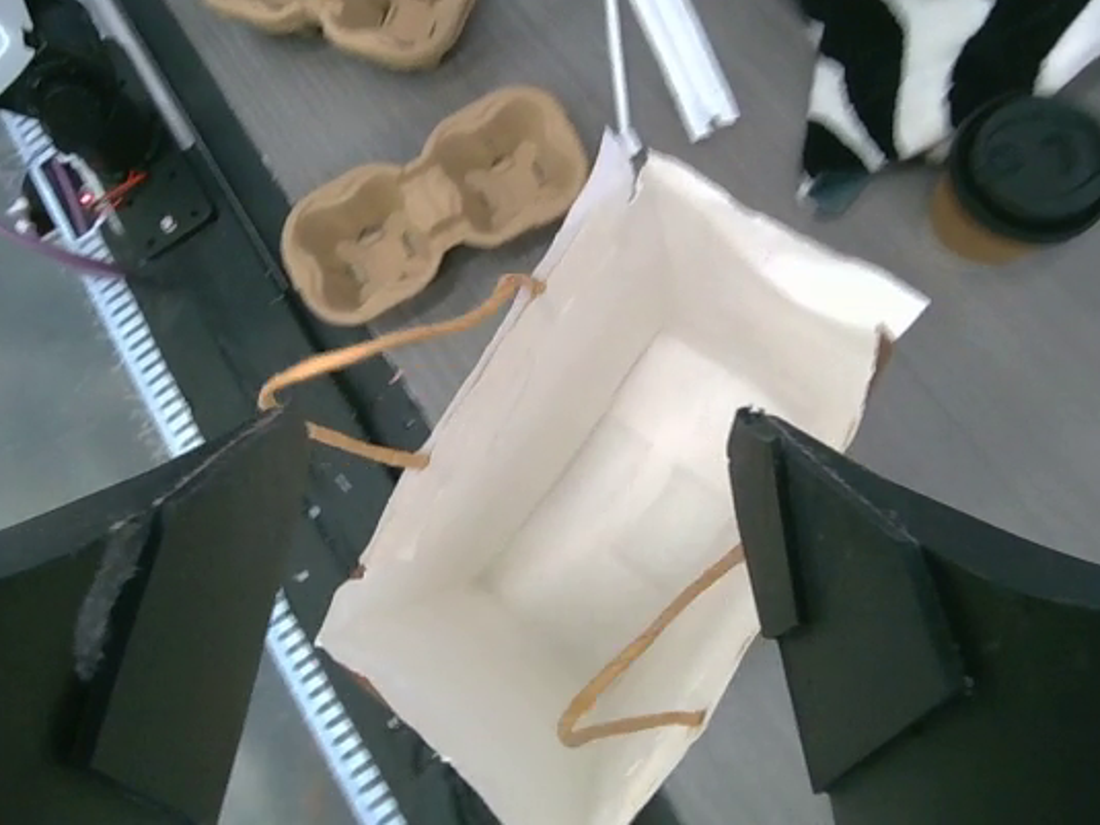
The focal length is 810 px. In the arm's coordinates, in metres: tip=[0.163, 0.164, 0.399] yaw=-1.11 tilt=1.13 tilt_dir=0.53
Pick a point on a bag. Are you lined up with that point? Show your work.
Bag: pixel (545, 614)
Going straight down, the gripper lands at: (616, 508)
Error right in the picture ≈ -0.045 m
Error up in the picture ≈ -0.067 m
Picture right, in the arm's axes = (cos(yaw), sin(yaw)) = (cos(-1.11), sin(-1.11)) = (0.445, -0.896)
Picture up, in the arm's axes = (-sin(yaw), cos(yaw)) = (0.896, 0.445)
Move = error right · picture right + error up · picture up = -0.045 · (0.445, -0.896) + (-0.067) · (0.896, 0.445) = (-0.080, 0.011) m
Target = tip + move = (0.163, 0.164) + (-0.080, 0.011) = (0.083, 0.175) m
Length of the move = √((-0.080)² + 0.011²) = 0.081 m
Lined up (within 0.02 m)? 0.081 ≥ 0.02, so no
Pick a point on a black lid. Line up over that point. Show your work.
Black lid: pixel (1035, 161)
Going straight down, the gripper lands at: (616, 508)
Error right in the picture ≈ 0.236 m
Error up in the picture ≈ 0.180 m
Picture right, in the arm's axes = (cos(yaw), sin(yaw)) = (cos(-1.11), sin(-1.11)) = (0.445, -0.896)
Picture up, in the arm's axes = (-sin(yaw), cos(yaw)) = (0.896, 0.445)
Move = error right · picture right + error up · picture up = 0.236 · (0.445, -0.896) + 0.180 · (0.896, 0.445) = (0.266, -0.131) m
Target = tip + move = (0.163, 0.164) + (0.266, -0.131) = (0.429, 0.033) m
Length of the move = √(0.266² + (-0.131)²) = 0.297 m
Lined up to begin with (within 0.02 m)? 0.297 ≥ 0.02, so no
